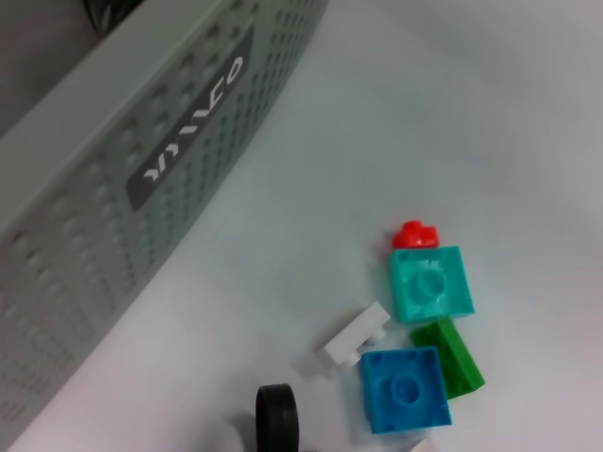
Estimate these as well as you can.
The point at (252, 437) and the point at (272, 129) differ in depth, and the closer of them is the point at (252, 437).
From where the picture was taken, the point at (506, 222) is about 283 mm away.
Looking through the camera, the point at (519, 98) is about 312 mm away.
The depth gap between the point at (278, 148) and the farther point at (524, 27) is 60 mm.
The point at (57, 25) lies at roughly 268 mm from the camera.
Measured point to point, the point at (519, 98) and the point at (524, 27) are 49 mm apart.
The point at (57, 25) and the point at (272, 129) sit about 110 mm from each other.
